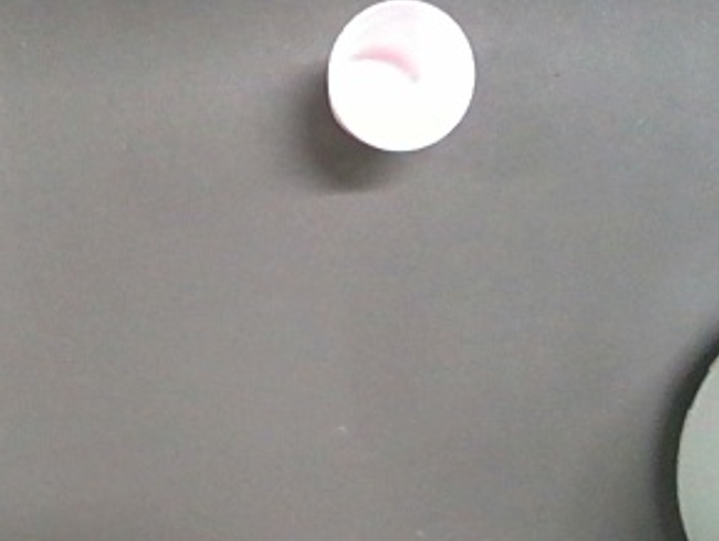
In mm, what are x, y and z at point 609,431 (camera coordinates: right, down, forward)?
(156, 103, 632)

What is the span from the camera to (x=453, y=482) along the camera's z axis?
0.618m

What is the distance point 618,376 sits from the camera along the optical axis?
2.070 ft

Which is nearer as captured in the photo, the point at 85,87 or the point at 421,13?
the point at 421,13

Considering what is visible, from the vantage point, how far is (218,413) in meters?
0.592

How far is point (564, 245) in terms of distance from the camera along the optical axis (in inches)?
24.50

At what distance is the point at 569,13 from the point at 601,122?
67 mm

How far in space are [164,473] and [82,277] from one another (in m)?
0.134

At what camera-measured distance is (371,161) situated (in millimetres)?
601

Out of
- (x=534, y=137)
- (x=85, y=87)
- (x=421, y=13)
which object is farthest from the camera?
(x=534, y=137)

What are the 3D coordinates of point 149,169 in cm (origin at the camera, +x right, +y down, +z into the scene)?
(-12.8, -6.2, 58.0)

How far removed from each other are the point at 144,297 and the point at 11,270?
8.4cm

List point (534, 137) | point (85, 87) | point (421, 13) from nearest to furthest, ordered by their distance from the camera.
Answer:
point (421, 13) → point (85, 87) → point (534, 137)

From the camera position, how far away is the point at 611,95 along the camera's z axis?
0.623 m

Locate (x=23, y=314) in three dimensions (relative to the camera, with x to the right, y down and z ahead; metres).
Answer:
(-0.208, 0.027, 0.571)

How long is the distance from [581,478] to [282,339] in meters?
0.212

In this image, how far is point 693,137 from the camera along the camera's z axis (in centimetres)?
63.1

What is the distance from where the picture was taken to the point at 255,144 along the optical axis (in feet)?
1.933

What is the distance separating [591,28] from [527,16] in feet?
0.130

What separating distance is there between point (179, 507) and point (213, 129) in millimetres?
237

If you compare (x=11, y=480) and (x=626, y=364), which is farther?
(x=626, y=364)

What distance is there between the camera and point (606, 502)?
24.95 inches
